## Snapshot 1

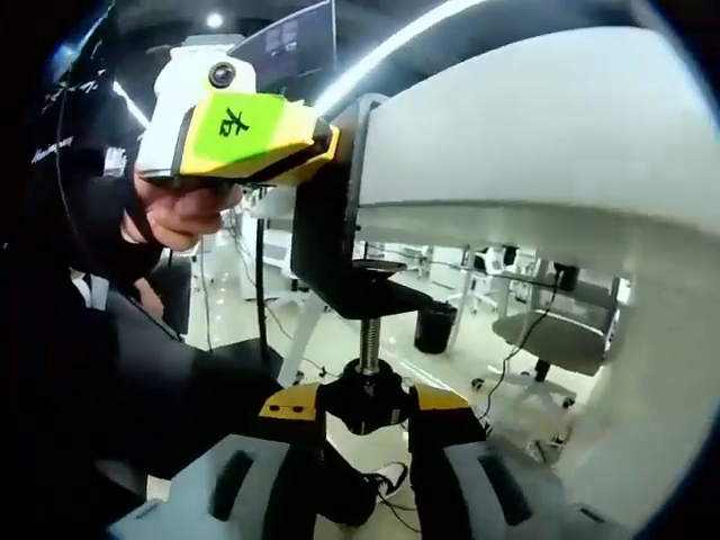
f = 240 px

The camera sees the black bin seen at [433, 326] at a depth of 129.3 cm.
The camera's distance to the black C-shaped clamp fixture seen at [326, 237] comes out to 5.9 cm.
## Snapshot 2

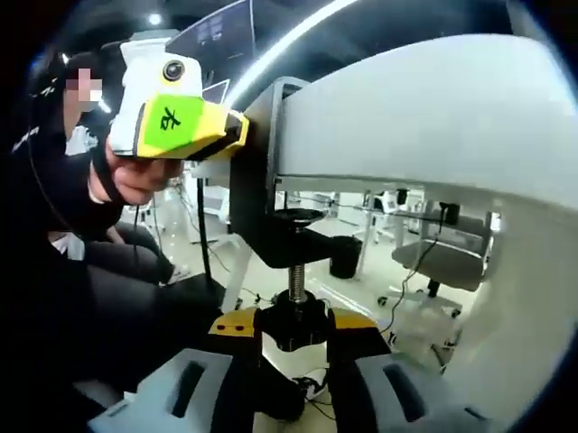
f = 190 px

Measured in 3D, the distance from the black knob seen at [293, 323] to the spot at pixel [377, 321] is 100.6 cm.
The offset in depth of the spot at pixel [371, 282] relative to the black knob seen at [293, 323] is 116.4 cm.
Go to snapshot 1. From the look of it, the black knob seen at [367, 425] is 8.3 cm from the camera.
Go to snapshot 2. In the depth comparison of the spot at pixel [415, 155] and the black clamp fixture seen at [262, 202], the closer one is the spot at pixel [415, 155].
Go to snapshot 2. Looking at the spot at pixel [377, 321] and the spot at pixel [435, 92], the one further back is the spot at pixel [377, 321].
